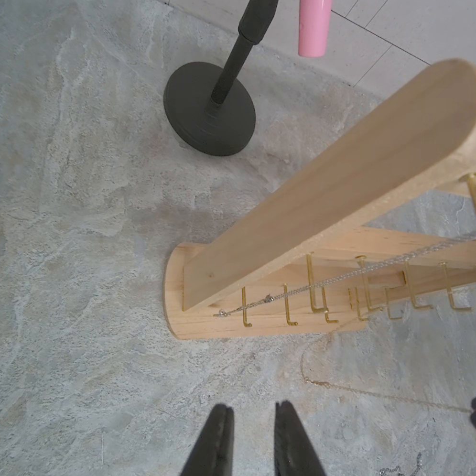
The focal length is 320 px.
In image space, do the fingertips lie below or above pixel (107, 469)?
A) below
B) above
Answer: B)
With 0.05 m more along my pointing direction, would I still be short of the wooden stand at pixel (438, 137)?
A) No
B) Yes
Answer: A)
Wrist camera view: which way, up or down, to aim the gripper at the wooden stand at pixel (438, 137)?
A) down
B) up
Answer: B)
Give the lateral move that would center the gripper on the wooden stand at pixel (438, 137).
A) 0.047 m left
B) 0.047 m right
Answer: B)
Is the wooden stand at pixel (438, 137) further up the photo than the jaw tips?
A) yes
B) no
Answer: A)
